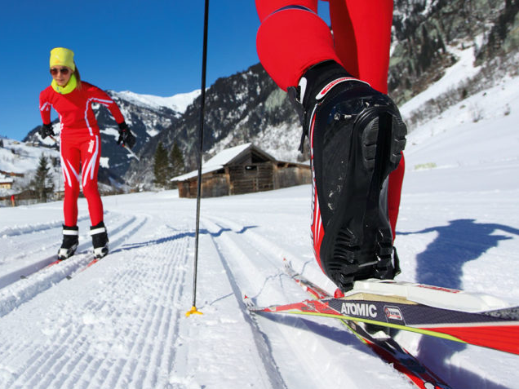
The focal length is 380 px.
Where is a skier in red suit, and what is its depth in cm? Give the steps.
Pixel: (79, 145)
Endpoints: (68, 49), (95, 256)
Apparent size = √((95 − 68)² + (256 − 49)²) = 209 px
Actual size ≈ 170.0 cm
Depth = focal length × actual size ÷ apparent size = 380 × 170.0 ÷ 209 = 309.1 cm
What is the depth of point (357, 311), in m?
2.032
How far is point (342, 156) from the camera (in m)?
2.013
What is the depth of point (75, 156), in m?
3.140
